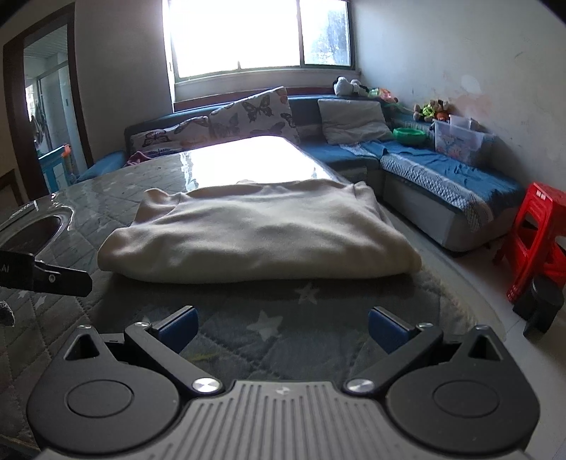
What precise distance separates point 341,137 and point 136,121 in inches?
64.37

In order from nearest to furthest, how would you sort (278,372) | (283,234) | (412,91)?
(278,372) → (283,234) → (412,91)

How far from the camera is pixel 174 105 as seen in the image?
194.3 cm

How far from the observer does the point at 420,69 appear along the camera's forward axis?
1.737m

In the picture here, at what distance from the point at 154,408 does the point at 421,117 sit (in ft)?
7.834

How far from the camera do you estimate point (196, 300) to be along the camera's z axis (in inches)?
7.52

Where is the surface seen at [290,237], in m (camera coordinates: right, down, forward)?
(0.006, -0.004, 0.208)

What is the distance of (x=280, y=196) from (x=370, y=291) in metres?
0.144

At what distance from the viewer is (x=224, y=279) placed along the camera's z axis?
19.4 centimetres

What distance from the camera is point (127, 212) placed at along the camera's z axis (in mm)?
356

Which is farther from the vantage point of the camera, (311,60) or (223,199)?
(311,60)

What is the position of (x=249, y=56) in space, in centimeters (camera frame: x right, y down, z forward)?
(-34.9, -198.3, 227.1)

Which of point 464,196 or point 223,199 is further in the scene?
point 464,196

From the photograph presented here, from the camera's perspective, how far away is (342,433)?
0.137ft

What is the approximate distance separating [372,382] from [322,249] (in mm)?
142

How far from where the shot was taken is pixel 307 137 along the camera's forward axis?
2015 millimetres

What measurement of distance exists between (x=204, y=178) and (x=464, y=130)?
1.746 m

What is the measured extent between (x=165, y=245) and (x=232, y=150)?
43.6 cm

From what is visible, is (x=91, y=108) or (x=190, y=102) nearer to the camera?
(x=91, y=108)

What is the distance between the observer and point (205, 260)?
199 mm

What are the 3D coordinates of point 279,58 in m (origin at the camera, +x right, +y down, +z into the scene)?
(-0.032, -2.016, 2.372)

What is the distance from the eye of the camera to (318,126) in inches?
79.16

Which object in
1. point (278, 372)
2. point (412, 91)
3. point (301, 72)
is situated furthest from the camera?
point (301, 72)
